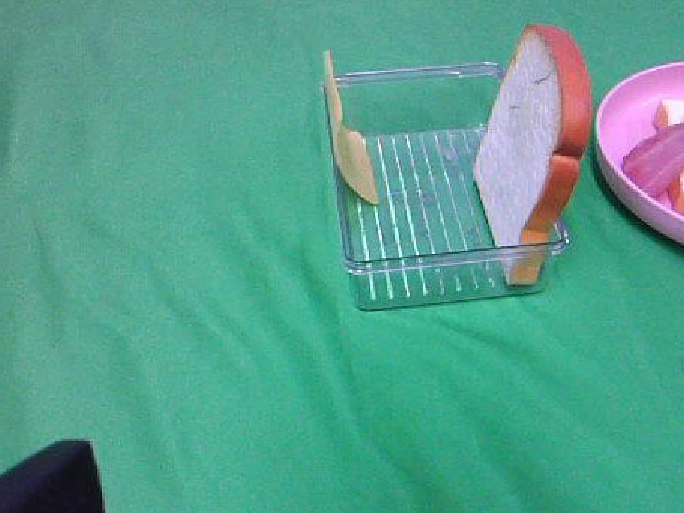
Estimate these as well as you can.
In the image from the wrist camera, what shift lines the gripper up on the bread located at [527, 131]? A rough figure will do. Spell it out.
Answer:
Right three inches; up zero inches.
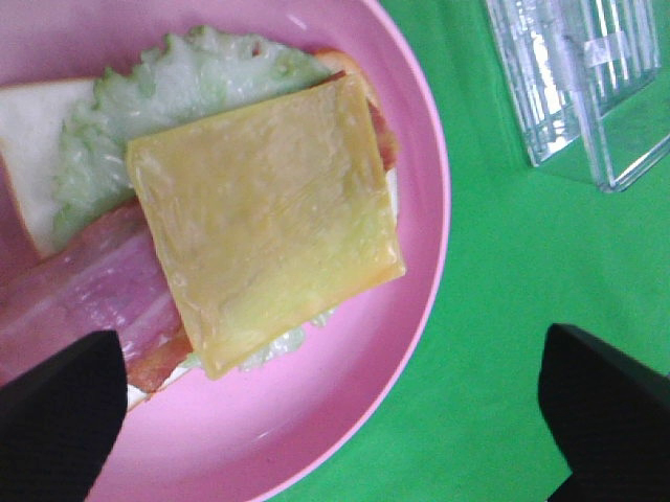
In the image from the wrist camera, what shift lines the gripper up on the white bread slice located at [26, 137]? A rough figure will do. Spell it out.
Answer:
Left four inches; up two inches.
